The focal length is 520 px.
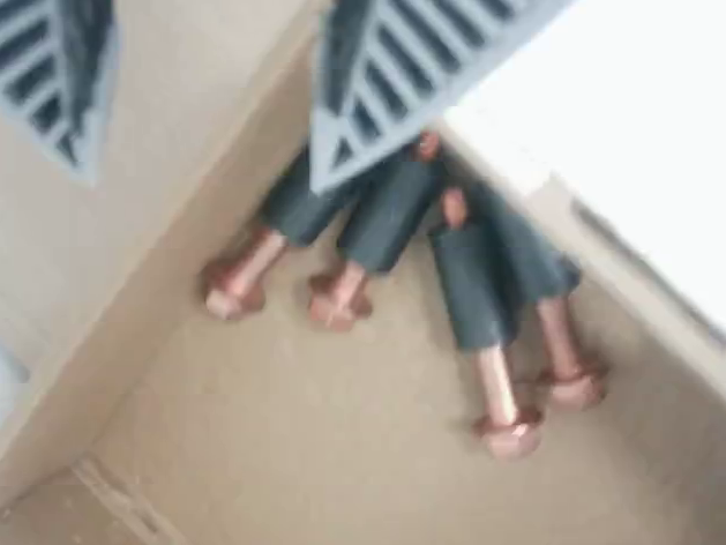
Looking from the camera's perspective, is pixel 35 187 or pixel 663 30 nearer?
pixel 663 30

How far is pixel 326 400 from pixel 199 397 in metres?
0.056

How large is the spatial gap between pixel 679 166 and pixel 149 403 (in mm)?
224

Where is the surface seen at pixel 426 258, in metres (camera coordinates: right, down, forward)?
(0.024, -0.006, 0.201)

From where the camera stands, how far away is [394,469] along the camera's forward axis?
0.689 ft

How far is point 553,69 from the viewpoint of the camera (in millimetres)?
177

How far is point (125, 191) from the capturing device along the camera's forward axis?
23.2cm

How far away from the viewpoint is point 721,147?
167 millimetres

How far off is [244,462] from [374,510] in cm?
5.8

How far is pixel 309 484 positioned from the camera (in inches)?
8.57

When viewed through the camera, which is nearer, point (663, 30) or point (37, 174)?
point (663, 30)

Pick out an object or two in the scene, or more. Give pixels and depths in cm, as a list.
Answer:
- cardboard box (284, 457): 21.9 cm

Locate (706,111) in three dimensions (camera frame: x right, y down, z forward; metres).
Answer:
(0.110, -0.051, 0.168)

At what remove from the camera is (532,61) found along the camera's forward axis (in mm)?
178

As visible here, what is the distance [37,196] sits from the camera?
0.240 m

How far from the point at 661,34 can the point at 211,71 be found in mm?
168

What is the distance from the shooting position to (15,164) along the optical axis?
0.242m
